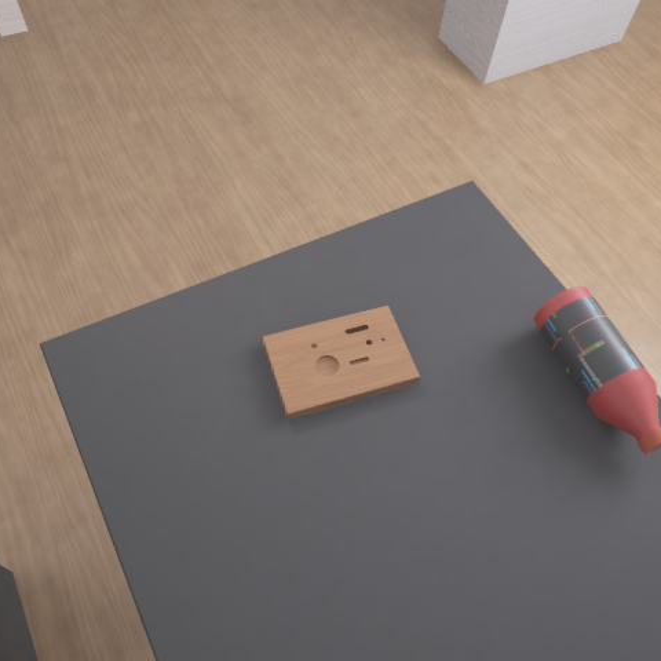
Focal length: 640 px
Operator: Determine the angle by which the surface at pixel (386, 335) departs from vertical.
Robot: ~89 deg
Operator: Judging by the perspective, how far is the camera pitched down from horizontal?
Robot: ~58 deg
